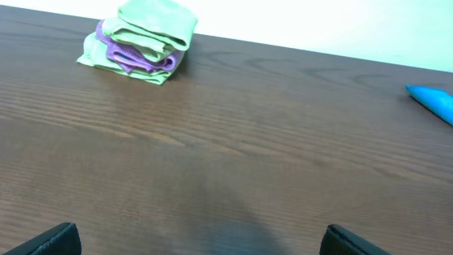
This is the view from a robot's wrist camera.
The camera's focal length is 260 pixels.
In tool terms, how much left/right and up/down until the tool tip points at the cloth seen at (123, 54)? Shift 0.109 m left and 0.021 m up.
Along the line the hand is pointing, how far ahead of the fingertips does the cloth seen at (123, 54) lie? The cloth seen at (123, 54) is 0.332 m ahead.
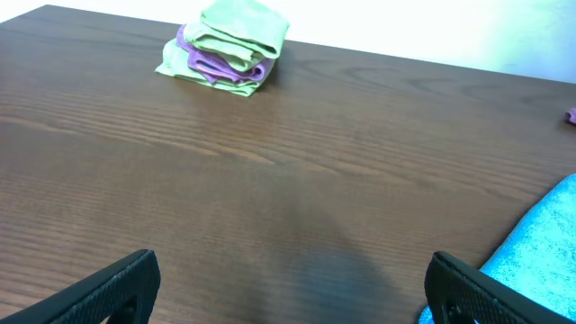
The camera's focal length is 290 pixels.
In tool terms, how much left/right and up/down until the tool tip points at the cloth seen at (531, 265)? Shift 0.207 m right and 0.115 m down.
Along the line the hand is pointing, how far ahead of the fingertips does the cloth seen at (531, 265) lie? The cloth seen at (531, 265) is 0.113 m ahead.
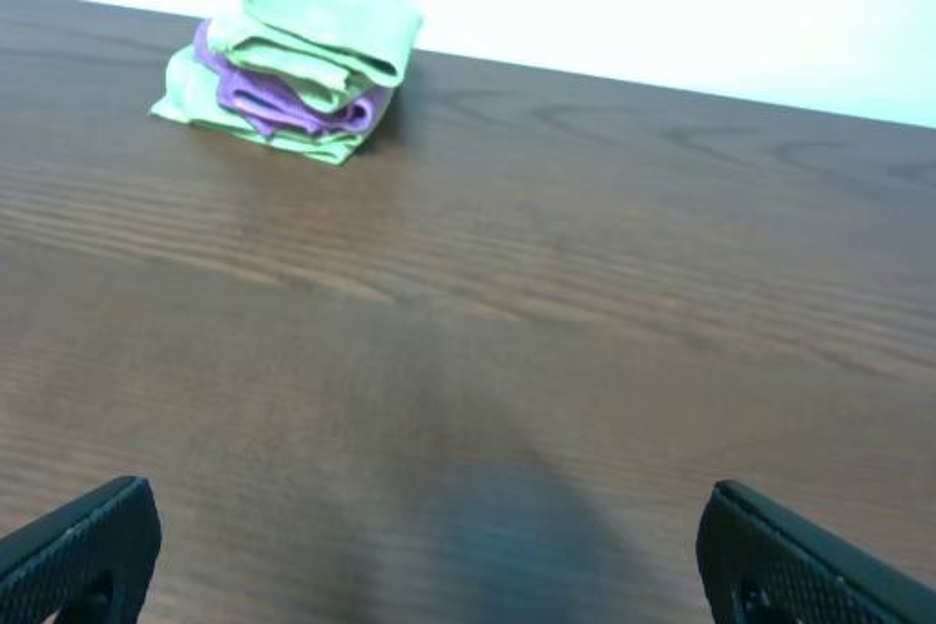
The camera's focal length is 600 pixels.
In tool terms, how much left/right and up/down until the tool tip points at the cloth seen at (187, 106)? Shift 0.170 m left and 0.011 m up.
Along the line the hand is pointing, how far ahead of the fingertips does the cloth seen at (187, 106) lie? The cloth seen at (187, 106) is 0.369 m ahead.
